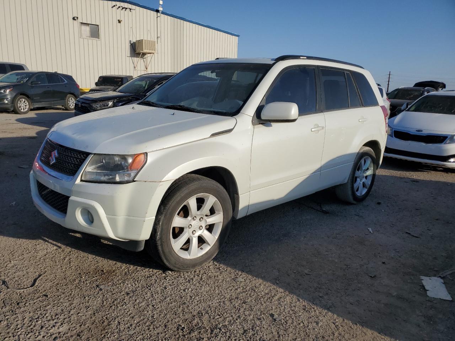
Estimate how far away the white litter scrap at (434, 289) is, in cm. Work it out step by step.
Endpoints: (420, 276), (451, 300)
Real span ~ 33.7 cm
Span in pixels = sqrt((451 - 420)**2 + (300 - 276)**2) = 39 px
Focal length ~ 380 px
Distance from the camera = focal length * real span / span in pixels = 380 * 33.7 / 39 = 328.4 cm
